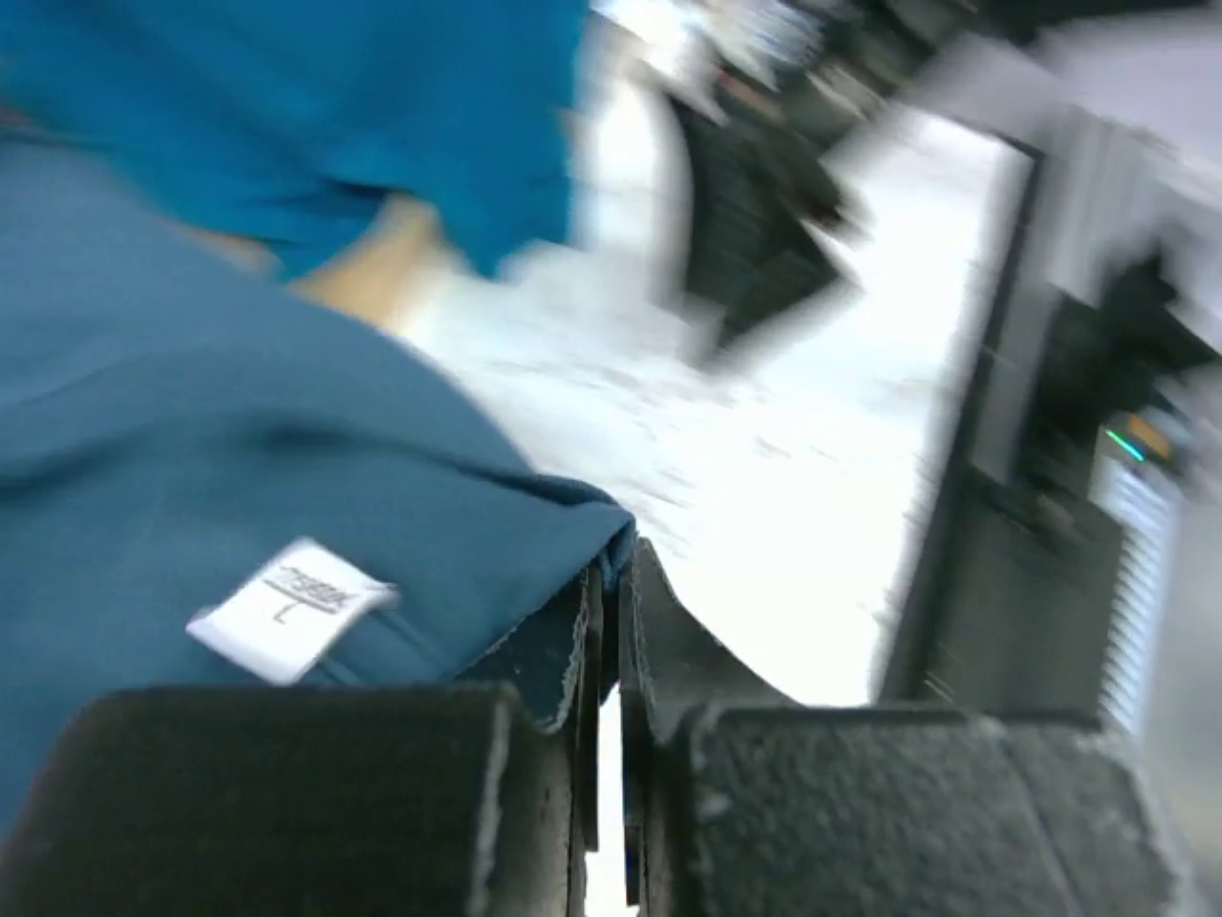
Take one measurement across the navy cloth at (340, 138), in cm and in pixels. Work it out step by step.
Physical size: about 31.5 cm
Edge pixels: (73, 138), (564, 138)
Size in pixels = 564 - 73 = 491 px
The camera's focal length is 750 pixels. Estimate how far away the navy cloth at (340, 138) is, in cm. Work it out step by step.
Distance from the camera = focal length * physical size / size in pixels = 750 * 31.5 / 491 = 48.1 cm
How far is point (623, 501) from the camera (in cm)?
49.4
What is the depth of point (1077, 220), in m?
0.602
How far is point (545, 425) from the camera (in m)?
0.508
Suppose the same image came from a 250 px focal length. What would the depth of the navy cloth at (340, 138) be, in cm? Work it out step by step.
Distance from the camera = focal length * physical size / size in pixels = 250 * 31.5 / 491 = 16.0 cm
